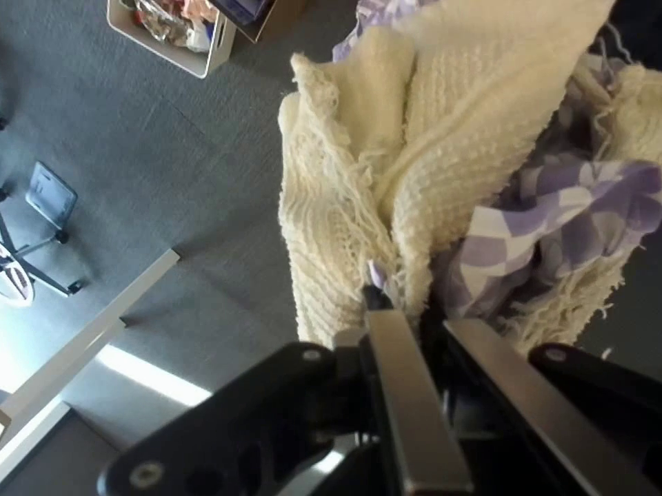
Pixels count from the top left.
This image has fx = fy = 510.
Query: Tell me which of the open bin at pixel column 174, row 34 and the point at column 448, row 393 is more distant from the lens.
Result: open bin at pixel column 174, row 34
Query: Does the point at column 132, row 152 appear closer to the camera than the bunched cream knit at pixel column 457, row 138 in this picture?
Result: no
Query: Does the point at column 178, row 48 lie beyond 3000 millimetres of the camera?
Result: no
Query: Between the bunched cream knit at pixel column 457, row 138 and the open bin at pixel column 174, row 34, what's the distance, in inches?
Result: 70.1
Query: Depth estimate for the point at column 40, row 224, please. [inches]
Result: 112.4
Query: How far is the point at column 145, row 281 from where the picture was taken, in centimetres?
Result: 240.9
